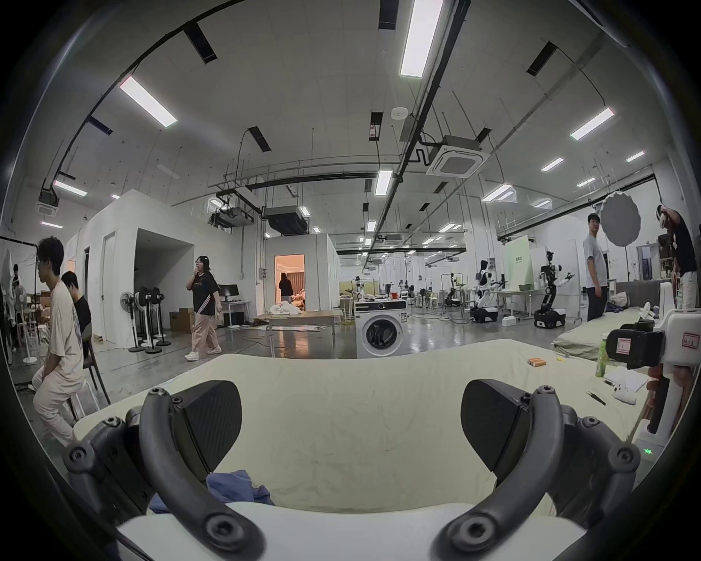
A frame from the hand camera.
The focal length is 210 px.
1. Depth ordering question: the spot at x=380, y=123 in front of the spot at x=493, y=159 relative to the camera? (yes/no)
Yes.
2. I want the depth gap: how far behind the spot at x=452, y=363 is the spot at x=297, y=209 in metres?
Around 4.98 m.
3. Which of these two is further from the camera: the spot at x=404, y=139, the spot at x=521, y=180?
The spot at x=521, y=180.
